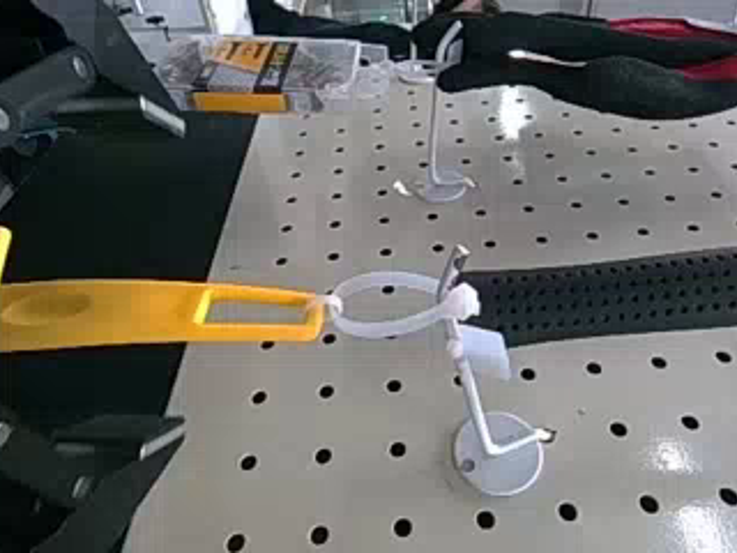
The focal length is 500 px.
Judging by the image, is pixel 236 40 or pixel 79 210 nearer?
pixel 236 40

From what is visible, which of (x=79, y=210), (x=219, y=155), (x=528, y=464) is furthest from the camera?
(x=219, y=155)

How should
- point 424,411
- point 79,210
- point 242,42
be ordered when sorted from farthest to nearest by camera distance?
point 79,210, point 242,42, point 424,411

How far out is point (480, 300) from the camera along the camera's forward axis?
148mm

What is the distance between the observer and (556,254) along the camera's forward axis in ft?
0.868

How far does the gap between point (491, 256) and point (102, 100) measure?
0.192 metres

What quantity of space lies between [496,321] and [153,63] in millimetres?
222

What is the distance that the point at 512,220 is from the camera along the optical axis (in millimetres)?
289

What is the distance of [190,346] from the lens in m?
0.244

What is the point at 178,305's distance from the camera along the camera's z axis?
5.15 inches

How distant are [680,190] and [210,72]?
10.94 inches

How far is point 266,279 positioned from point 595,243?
0.181 meters

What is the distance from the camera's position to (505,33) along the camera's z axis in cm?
23.7

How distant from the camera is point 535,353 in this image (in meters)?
0.220

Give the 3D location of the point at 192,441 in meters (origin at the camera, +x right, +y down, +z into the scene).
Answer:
(-0.071, 0.067, 0.208)

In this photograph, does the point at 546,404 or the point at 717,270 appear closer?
the point at 717,270

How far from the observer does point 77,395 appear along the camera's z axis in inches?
9.33

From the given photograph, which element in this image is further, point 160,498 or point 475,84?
point 475,84

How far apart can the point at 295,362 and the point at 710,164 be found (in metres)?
0.293

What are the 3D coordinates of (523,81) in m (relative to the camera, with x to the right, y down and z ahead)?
(0.080, -0.100, 0.251)

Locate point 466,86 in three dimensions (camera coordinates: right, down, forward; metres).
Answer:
(0.050, -0.097, 0.251)

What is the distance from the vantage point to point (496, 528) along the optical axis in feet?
0.556

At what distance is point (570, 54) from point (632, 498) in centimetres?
20.0
